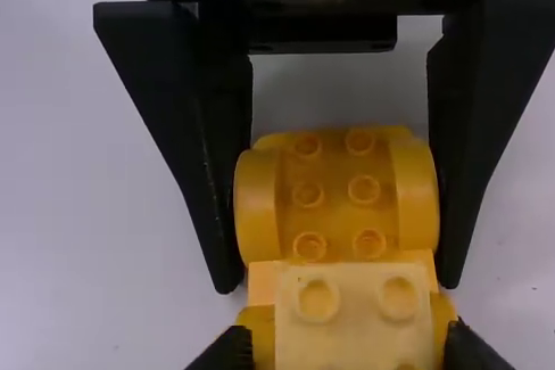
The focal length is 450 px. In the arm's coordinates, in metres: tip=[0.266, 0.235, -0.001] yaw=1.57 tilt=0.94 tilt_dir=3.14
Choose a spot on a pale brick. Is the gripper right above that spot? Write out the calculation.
Pale brick: at (361, 344)
Going straight down, the gripper lands at: (348, 348)
Gap right in the image ≈ 0.003 m
Gap up in the image ≈ -0.001 m
Image right, in the arm's axes = (cos(yaw), sin(yaw)) = (cos(1.57), sin(1.57)) = (0.001, 1.000)
Image up, in the arm's axes = (-sin(yaw), cos(yaw)) = (-1.000, 0.001)
Move = gap right × image right + gap up × image up = 0.003 × (0.001, 1.000) + (-0.001) × (-1.000, 0.001) = (0.001, 0.003) m
Target = tip + move = (0.266, 0.235) + (0.001, 0.003) = (0.267, 0.238) m
Distance to move = √(0.001² + 0.003²) = 0.003 m
Lined up (within 0.02 m)? 0.003 < 0.02, so yes
